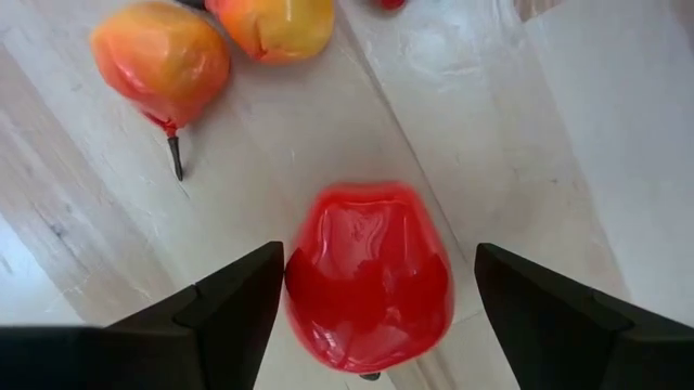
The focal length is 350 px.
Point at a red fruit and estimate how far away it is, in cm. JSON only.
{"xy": [369, 272], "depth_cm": 9.4}
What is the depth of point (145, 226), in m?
0.12
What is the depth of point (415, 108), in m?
0.11
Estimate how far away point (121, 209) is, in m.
0.12
